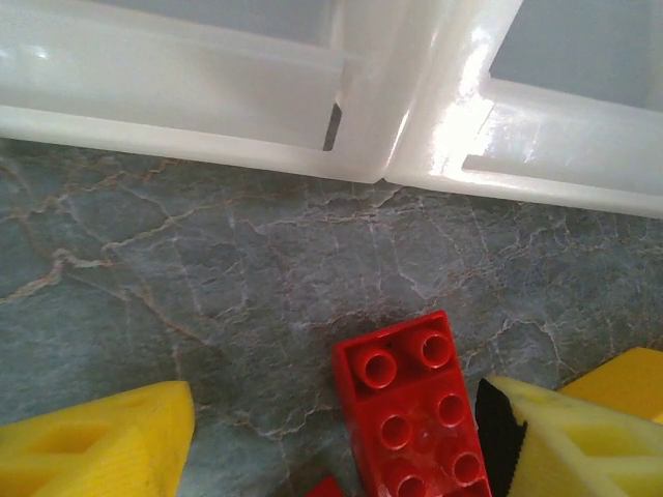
Weighing the spot at pixel column 543, row 60 against the spot at pixel column 63, row 104 for camera distance, the nearer is the spot at pixel column 63, row 104.
The extra depth of the spot at pixel column 602, row 35 over the spot at pixel column 517, row 90 is 0.061m.
By my estimate, the spot at pixel column 445, row 17 is 0.071m from the camera.
The spot at pixel column 445, row 17 lies at a distance from the spot at pixel column 467, row 27 of about 0.005m.
The actual distance between the spot at pixel column 518, row 120 and the spot at pixel column 63, row 104 is close to 0.095m.
